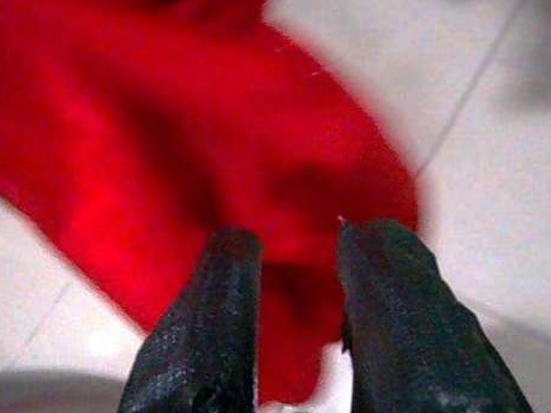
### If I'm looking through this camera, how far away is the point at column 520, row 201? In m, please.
It's 0.696 m away.

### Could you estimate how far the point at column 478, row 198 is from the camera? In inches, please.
That's 28.5 in.

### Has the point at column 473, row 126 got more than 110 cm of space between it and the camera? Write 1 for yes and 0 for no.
0

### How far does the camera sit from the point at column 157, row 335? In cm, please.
6.9 cm, roughly.

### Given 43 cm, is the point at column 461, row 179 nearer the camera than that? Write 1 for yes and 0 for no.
0

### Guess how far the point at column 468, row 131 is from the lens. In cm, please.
I'd say 77.8 cm.

